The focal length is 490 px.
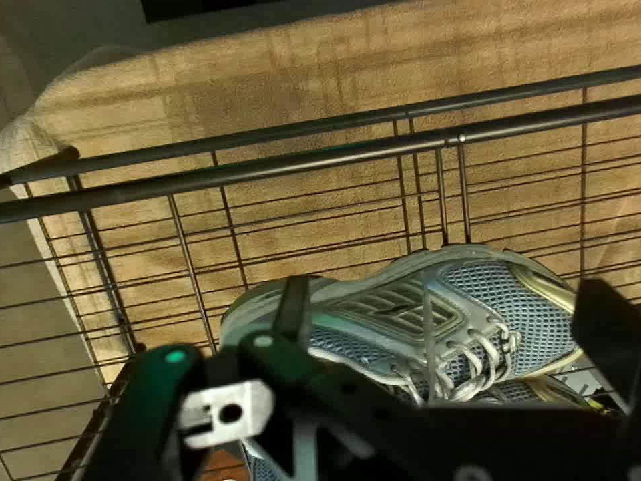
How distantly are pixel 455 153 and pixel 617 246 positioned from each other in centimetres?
29.1

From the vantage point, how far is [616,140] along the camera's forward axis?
25.37 inches

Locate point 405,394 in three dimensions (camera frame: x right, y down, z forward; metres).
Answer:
(0.049, 0.089, 0.280)

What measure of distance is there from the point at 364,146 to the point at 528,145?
0.403 meters

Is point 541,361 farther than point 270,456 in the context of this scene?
Yes

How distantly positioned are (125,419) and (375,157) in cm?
27.1

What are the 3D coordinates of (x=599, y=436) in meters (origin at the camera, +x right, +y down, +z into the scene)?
(0.050, 0.035, 0.085)

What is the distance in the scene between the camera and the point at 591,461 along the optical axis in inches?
3.14

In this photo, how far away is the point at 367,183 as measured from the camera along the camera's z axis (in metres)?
0.658

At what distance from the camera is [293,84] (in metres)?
0.618

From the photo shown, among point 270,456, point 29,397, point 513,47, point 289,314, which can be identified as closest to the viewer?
point 270,456

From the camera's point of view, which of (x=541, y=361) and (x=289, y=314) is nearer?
(x=289, y=314)

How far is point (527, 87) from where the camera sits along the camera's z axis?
48.6cm

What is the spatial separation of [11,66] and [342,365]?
5.192ft

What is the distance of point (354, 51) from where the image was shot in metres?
0.607

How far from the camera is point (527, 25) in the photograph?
602 millimetres

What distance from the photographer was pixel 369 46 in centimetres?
60.5

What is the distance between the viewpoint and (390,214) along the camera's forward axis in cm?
67.4

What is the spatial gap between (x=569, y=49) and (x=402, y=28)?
0.219 meters

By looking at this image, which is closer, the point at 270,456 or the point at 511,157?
the point at 270,456

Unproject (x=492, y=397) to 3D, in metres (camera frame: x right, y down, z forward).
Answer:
(0.122, 0.111, 0.342)

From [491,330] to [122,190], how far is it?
10.16 inches

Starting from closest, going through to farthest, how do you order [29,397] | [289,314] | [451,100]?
[289,314]
[451,100]
[29,397]
